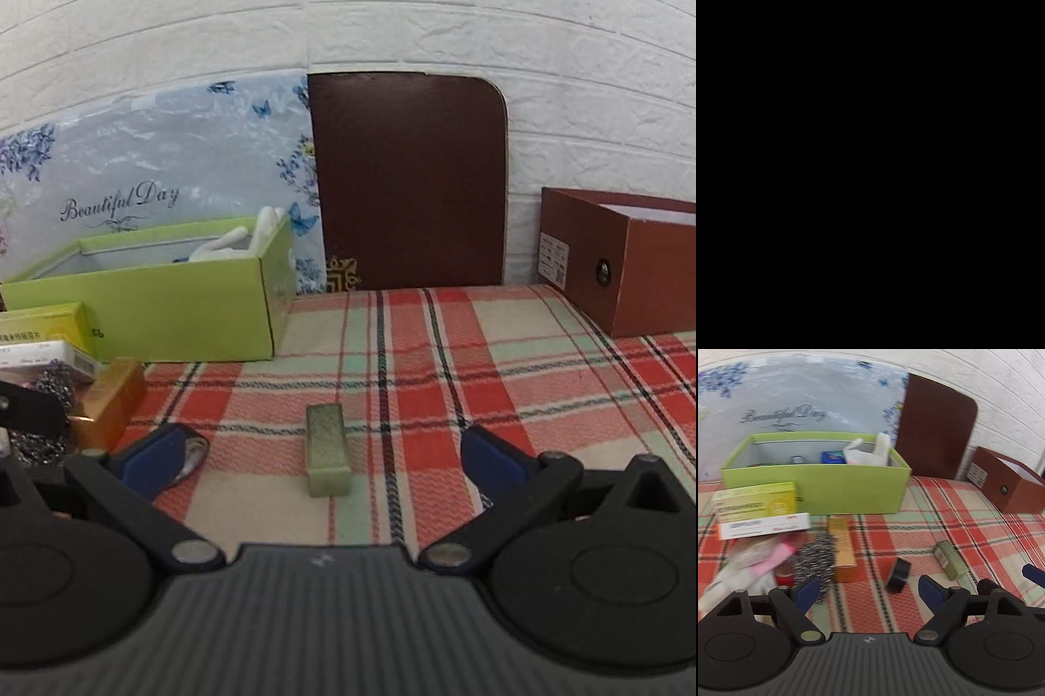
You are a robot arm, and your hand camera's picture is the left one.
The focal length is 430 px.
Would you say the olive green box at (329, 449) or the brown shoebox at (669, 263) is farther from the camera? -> That would be the brown shoebox.
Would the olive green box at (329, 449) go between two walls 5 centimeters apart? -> Yes.
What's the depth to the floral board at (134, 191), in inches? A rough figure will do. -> 18 inches or so.
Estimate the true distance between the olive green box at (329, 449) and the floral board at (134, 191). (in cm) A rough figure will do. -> I get 39 centimeters.
